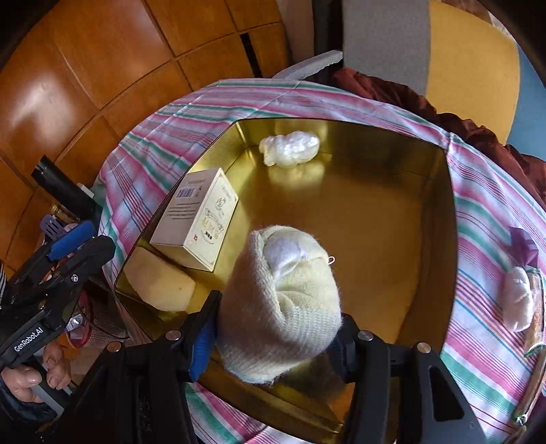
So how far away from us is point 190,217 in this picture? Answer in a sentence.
The camera is 182 mm from point 190,217.
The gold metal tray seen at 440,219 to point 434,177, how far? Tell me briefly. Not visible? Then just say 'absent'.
Looks like 64 mm.
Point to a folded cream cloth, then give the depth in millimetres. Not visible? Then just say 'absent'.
278,319, 65 mm
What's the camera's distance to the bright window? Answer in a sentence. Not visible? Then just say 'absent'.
absent
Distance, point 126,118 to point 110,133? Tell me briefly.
Best guess: 86 mm.
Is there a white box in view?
Yes.
